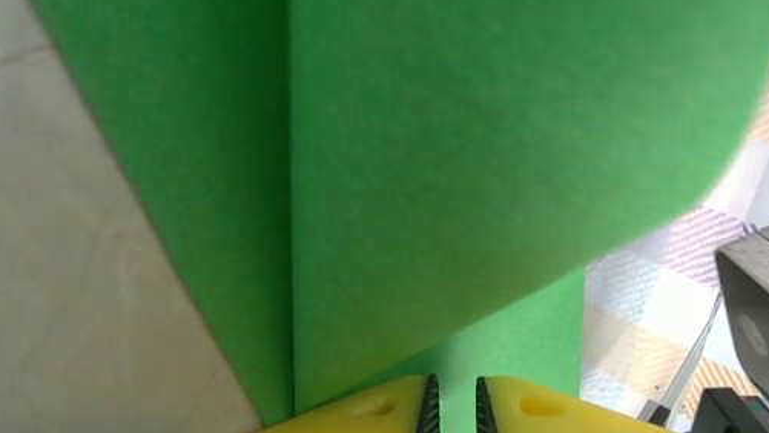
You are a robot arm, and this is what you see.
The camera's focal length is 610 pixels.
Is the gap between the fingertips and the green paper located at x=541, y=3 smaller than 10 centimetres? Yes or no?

yes

